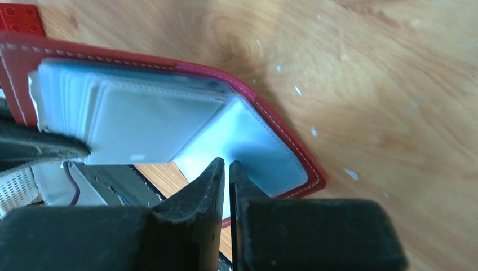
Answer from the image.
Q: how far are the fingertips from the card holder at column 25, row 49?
4.1 inches

